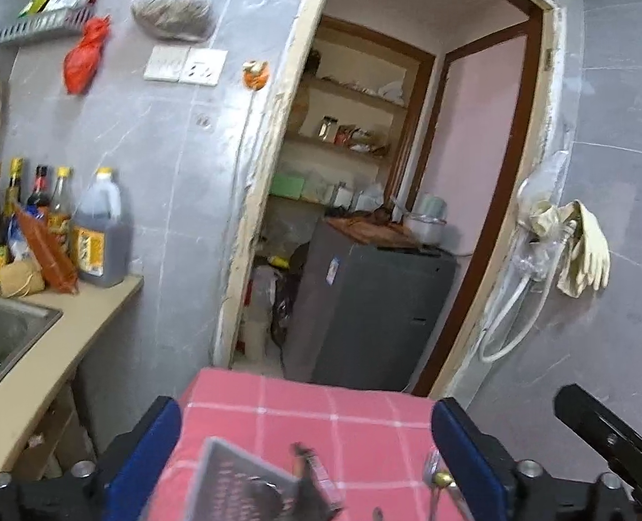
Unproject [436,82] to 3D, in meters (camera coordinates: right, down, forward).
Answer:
(0.725, -1.154, 1.781)

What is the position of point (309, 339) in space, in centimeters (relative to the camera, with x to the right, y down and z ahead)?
(-4.9, 34.0, 140.3)

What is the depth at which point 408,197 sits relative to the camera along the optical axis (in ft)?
6.359

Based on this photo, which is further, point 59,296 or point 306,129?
point 306,129

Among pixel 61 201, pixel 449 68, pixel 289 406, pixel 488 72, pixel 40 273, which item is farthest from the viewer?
pixel 449 68

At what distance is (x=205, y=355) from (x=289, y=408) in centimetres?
45.5

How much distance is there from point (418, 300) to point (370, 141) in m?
1.162

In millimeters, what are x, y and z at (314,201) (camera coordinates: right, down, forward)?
(-36, -359, 1990)

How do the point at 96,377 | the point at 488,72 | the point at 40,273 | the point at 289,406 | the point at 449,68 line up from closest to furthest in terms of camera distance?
the point at 289,406 → the point at 40,273 → the point at 96,377 → the point at 488,72 → the point at 449,68

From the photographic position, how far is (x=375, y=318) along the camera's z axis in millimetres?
1262

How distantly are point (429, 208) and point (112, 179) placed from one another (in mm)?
1340

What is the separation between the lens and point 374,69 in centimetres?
190.6

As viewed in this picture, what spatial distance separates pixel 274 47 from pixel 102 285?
25.03 inches

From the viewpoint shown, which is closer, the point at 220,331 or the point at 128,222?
the point at 128,222

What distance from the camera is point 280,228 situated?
6.756 ft

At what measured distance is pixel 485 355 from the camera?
90.2 centimetres

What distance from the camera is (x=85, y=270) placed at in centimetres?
58.4

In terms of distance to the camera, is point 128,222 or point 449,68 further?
point 449,68

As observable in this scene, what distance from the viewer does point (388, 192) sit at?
200.1 cm

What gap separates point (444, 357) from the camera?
3.311 ft

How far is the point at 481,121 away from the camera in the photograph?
4.341 feet

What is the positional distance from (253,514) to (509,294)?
0.868 metres

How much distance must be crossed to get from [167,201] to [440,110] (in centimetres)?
166.5
